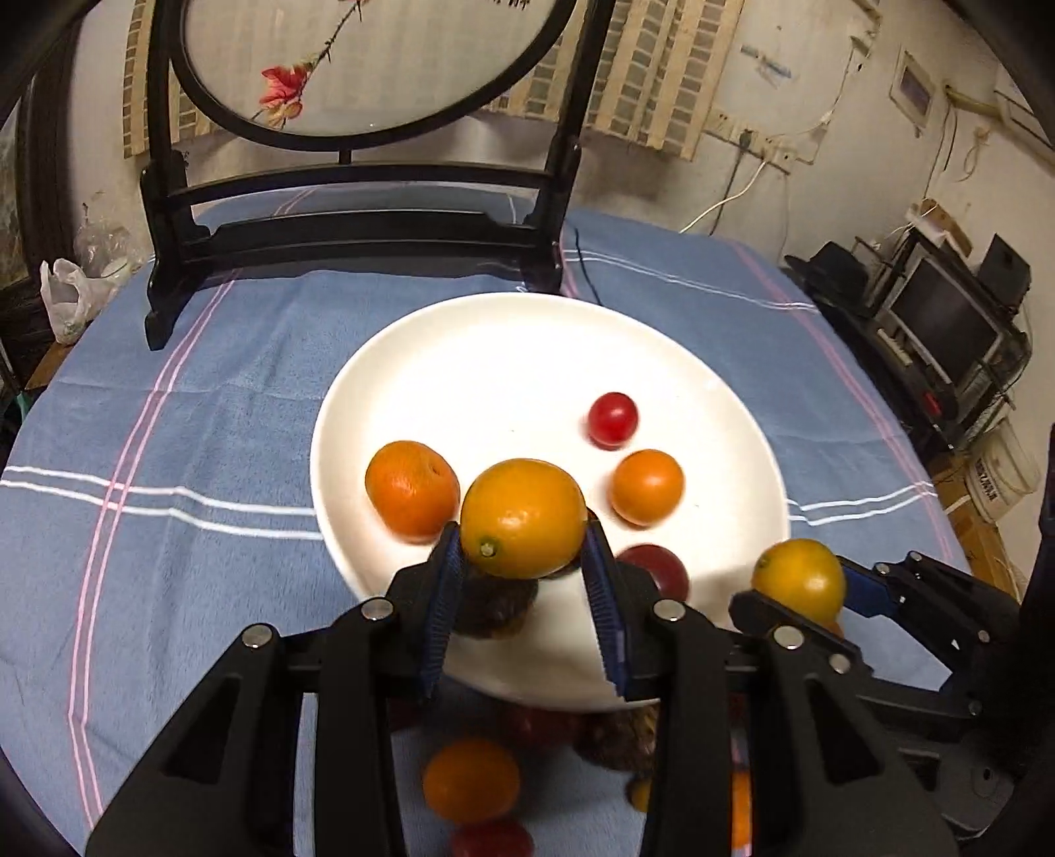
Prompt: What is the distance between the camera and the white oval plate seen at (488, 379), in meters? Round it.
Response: 0.25 m

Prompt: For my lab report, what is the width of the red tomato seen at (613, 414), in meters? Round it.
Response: 0.03 m

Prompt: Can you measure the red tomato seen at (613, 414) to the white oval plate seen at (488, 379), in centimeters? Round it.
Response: 8 cm

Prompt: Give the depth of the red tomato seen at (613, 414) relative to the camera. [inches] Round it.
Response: 9 in

